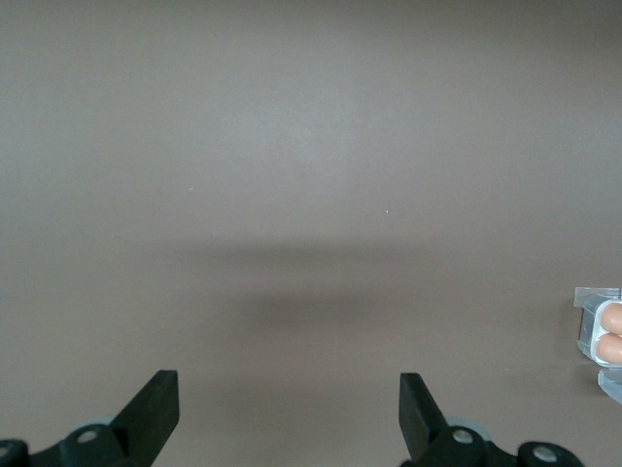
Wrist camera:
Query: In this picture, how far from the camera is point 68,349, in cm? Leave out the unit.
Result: 54.6
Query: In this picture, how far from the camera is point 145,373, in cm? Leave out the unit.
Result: 55.4
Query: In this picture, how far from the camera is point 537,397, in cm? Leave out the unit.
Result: 57.7
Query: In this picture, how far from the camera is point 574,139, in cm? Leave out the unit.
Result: 52.0
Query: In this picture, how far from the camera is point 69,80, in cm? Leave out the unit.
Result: 49.2
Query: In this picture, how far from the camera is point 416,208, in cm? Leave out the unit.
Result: 52.9
